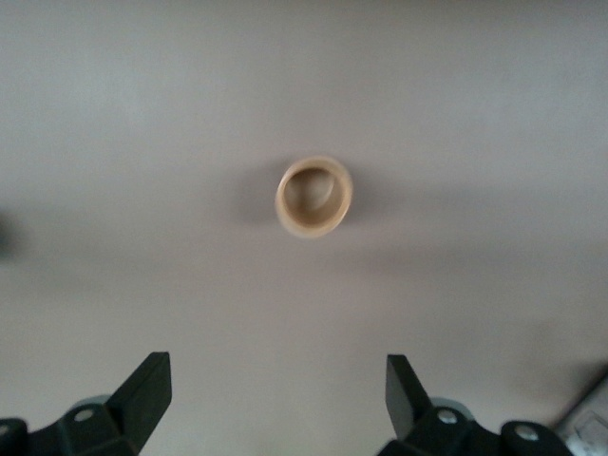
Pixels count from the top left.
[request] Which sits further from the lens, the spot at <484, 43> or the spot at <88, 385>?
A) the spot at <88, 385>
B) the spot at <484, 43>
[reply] A)
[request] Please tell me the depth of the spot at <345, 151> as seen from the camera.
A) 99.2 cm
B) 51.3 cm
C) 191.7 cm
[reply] B)
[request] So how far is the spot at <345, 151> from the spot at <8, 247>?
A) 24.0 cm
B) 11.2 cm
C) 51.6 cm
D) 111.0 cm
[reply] C)
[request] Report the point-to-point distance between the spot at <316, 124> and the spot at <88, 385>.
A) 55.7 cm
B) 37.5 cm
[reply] A)
